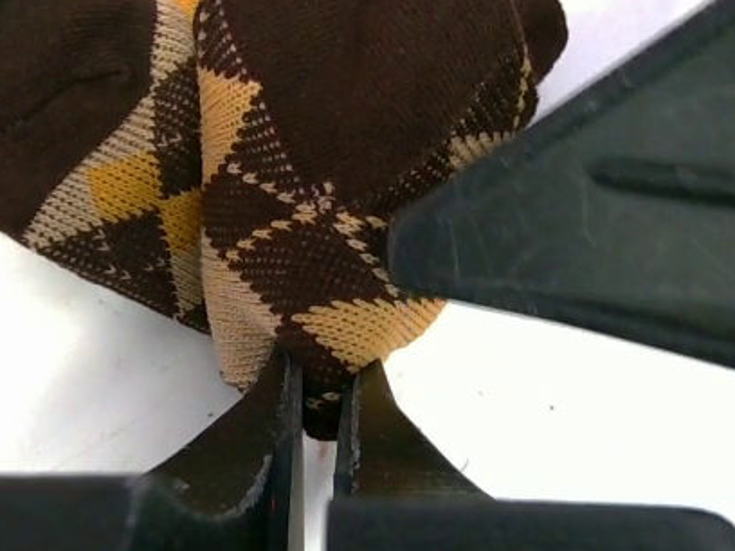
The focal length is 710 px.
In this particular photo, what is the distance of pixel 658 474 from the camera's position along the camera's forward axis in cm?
23.5

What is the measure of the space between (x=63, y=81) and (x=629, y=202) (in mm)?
100

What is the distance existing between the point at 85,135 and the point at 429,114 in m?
0.063

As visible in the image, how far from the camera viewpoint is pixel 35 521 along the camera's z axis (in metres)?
0.033

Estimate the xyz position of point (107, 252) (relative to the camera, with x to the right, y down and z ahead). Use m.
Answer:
(-0.050, -0.004, 0.135)

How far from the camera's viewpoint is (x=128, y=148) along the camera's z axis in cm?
12.9

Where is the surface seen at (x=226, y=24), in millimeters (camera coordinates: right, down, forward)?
(-25, -44, 123)

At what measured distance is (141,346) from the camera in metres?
0.157

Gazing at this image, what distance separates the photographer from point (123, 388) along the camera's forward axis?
0.509 ft

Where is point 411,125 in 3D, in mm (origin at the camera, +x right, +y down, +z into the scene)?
(7, -25, 116)

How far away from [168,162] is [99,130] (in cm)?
1.3

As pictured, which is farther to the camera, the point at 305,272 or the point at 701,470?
the point at 701,470

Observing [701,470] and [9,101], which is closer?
[9,101]

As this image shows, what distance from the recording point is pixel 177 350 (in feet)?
0.529

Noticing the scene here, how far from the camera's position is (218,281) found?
0.130 meters

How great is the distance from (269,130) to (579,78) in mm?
143

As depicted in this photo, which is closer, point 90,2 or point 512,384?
point 90,2

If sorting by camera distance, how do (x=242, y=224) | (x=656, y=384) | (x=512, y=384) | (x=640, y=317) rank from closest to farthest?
(x=640, y=317) < (x=242, y=224) < (x=512, y=384) < (x=656, y=384)

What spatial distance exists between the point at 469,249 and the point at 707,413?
181mm

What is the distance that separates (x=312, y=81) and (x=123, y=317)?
0.236 ft

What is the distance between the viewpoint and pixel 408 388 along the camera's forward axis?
0.623ft

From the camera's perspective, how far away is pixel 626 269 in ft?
0.340

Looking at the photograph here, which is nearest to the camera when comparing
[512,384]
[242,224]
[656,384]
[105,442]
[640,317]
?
[640,317]
